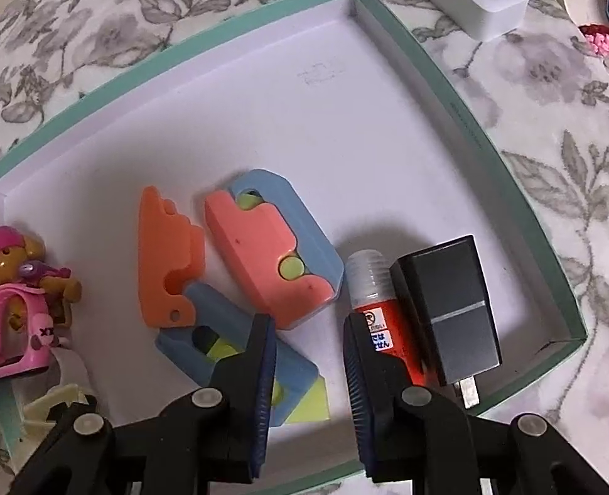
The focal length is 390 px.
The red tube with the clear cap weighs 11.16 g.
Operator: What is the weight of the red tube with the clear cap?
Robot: 11.16 g
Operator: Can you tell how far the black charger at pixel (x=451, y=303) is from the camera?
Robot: About 130 millimetres from the camera.
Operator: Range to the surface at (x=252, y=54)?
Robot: Depth: 215 millimetres.
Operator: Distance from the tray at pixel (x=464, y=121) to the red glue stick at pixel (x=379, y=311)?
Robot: I'd say 98 millimetres.
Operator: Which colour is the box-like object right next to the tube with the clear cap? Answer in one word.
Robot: Black
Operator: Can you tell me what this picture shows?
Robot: A black two-fingered gripper reaches over a white tray with a green rim that holds colourful plastic toys, a red tube with a clear cap and a black box-like object, all on a floral cloth.
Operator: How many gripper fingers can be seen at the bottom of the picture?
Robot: Two fingers
